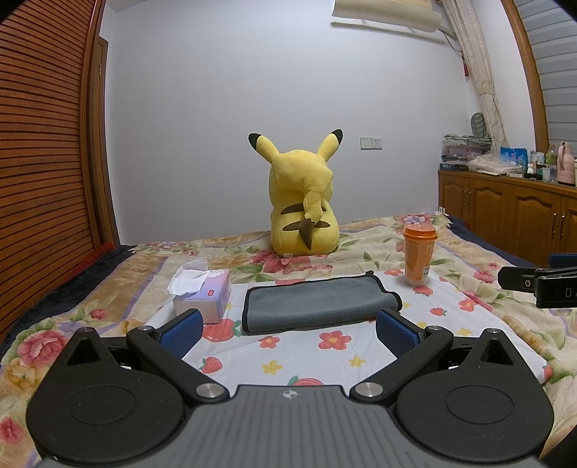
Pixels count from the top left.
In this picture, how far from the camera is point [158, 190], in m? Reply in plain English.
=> The camera is separated from point [158, 190] by 1.795 metres.
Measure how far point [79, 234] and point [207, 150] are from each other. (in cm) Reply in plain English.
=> Taking depth into account, point [79, 234] and point [207, 150] are 119.5 centimetres apart.
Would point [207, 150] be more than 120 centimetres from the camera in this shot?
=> yes
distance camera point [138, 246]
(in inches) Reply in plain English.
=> Point [138, 246] appears at a camera distance of 41.0 inches.
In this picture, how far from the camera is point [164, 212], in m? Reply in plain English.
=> From where the picture was taken, point [164, 212] is about 1.840 metres away.
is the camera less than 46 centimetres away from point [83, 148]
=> no
